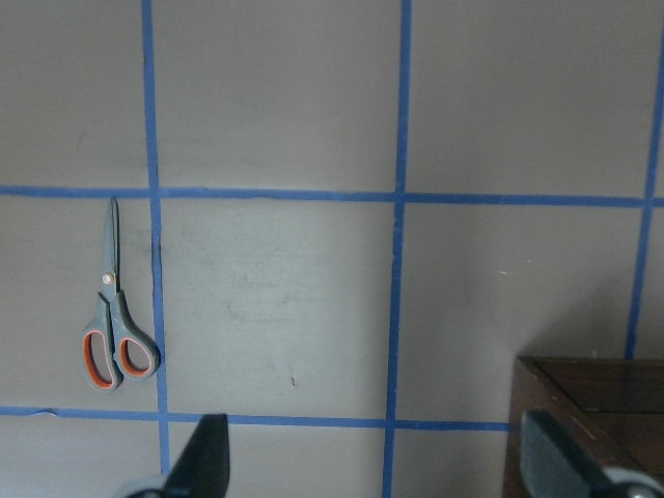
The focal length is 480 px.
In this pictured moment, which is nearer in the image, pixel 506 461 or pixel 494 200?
pixel 494 200

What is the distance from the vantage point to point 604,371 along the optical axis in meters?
0.460

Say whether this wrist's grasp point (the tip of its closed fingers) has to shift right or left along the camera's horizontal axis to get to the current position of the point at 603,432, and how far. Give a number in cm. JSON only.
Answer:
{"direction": "right", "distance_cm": 17.5}

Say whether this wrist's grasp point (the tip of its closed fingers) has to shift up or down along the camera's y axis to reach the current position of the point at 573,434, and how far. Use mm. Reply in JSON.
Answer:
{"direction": "down", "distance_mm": 81}

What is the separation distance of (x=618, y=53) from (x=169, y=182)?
1.458 ft

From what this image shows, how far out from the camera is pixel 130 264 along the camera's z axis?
0.487 metres

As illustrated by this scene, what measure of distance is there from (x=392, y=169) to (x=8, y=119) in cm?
37.8

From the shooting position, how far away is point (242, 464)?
0.519 meters

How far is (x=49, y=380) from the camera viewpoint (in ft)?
1.668

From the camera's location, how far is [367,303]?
488mm

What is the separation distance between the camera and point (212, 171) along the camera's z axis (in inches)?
18.52

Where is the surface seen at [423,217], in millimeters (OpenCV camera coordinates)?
(86, -30, 473)

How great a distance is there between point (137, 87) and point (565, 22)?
407 mm

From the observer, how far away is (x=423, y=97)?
456mm

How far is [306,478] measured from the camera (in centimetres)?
52.1

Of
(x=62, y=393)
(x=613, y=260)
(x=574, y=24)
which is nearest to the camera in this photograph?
(x=574, y=24)

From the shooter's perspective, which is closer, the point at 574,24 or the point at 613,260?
the point at 574,24

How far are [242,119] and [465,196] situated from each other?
0.229 m

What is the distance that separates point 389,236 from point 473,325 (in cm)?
12.6

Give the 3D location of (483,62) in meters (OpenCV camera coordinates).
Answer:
(0.138, -0.174, 0.450)

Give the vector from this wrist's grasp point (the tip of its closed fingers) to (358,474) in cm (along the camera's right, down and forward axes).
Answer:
(1.2, 18.6, 35.8)

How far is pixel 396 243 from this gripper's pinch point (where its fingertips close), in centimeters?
32.7

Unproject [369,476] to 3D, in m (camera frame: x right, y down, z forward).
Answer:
(0.036, 0.247, 0.518)

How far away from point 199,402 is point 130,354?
8.8 cm

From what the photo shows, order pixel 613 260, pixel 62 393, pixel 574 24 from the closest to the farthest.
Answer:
pixel 574 24 < pixel 613 260 < pixel 62 393

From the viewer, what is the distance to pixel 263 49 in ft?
1.483

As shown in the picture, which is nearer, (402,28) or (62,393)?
(402,28)
